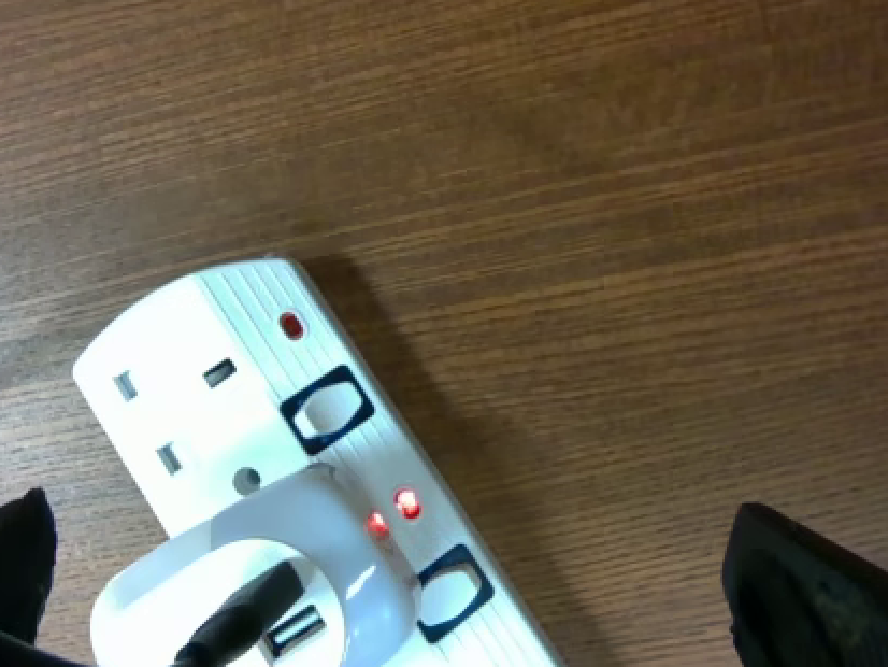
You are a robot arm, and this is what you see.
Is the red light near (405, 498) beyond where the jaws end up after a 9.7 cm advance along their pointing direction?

no

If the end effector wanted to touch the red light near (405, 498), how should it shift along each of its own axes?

0.3 cm right, then 5.2 cm down, then 6.6 cm forward

